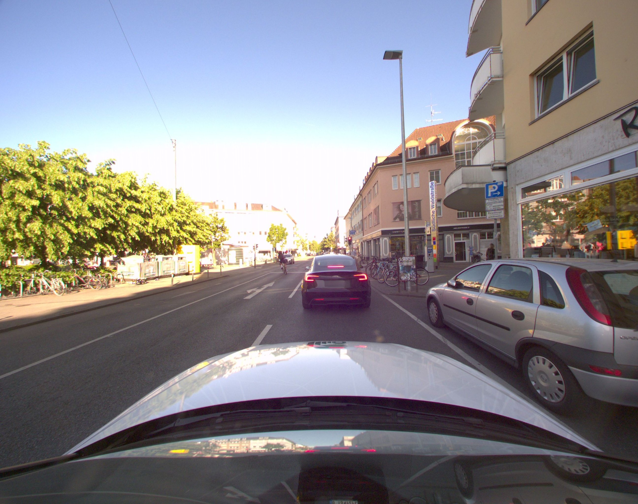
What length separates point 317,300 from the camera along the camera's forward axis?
581 cm

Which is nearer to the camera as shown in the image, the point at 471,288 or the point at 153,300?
the point at 471,288

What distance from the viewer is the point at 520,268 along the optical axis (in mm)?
2884

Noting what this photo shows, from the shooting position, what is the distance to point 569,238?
6.64 metres

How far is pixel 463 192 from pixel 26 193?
17758 millimetres

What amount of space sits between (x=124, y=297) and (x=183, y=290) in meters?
2.27

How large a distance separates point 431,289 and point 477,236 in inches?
916

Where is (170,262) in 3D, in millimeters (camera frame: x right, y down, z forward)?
(-10702, 834, 16762)

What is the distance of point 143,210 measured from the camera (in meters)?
15.0

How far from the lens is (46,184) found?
10950 millimetres

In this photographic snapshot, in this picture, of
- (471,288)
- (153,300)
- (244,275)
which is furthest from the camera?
(244,275)

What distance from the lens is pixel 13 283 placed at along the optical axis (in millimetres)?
9638

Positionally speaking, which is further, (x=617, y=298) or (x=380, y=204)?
(x=380, y=204)

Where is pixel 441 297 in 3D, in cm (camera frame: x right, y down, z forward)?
(218, 86, 441)

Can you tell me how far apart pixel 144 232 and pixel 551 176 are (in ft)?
66.8

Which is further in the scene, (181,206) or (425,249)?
(181,206)

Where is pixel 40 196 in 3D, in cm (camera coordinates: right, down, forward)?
(-1186, -221, 999)

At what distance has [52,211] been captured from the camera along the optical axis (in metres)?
11.0

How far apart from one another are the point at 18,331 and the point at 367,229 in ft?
110

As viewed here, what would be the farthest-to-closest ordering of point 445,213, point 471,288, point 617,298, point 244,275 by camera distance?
point 445,213 → point 244,275 → point 471,288 → point 617,298

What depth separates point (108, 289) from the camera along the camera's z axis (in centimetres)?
1183

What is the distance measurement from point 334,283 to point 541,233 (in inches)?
304

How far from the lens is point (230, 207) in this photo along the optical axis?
79847mm
